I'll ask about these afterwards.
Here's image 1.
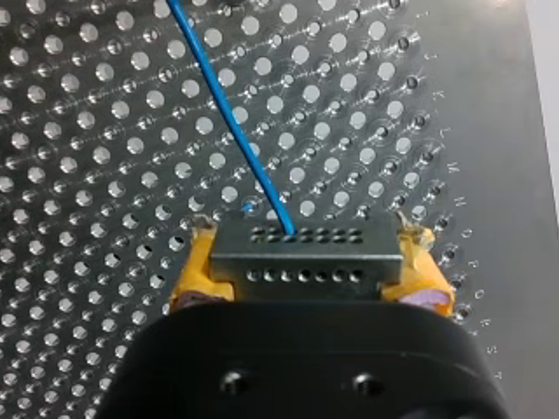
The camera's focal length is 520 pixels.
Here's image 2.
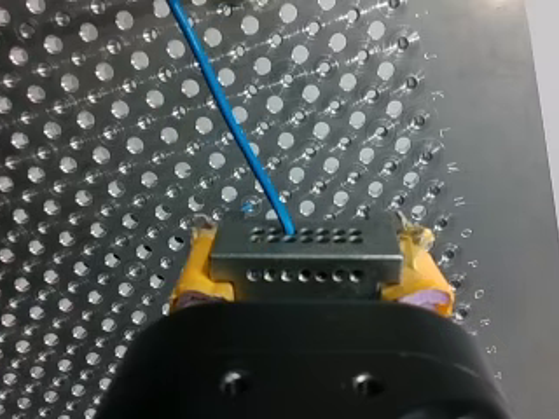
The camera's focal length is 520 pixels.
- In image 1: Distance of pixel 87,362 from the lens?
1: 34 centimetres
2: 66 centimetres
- 1
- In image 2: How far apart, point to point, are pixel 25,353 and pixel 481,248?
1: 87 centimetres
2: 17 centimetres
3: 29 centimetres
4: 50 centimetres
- 3
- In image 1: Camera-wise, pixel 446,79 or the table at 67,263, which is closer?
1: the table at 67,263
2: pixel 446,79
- 2
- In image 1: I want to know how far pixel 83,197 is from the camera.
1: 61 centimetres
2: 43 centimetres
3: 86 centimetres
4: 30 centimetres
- 4
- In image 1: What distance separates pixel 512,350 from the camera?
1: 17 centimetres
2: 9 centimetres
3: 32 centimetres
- 3
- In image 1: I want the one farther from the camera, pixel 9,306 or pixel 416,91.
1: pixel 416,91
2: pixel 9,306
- 2
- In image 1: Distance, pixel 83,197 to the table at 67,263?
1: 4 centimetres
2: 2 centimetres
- 1
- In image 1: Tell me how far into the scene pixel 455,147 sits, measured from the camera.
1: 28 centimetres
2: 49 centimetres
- 1
